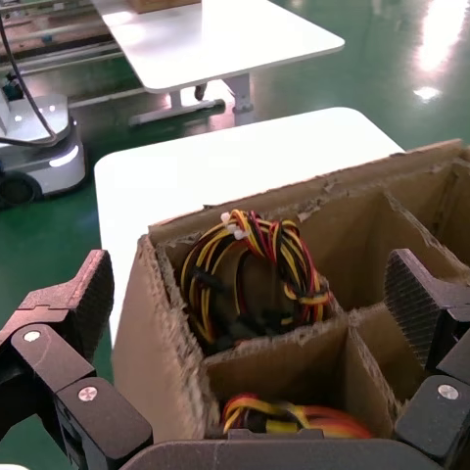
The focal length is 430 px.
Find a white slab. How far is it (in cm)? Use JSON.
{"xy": [191, 44], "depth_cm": 131.0}
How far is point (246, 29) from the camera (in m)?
1.371
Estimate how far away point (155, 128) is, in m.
2.315
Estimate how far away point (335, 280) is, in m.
0.368
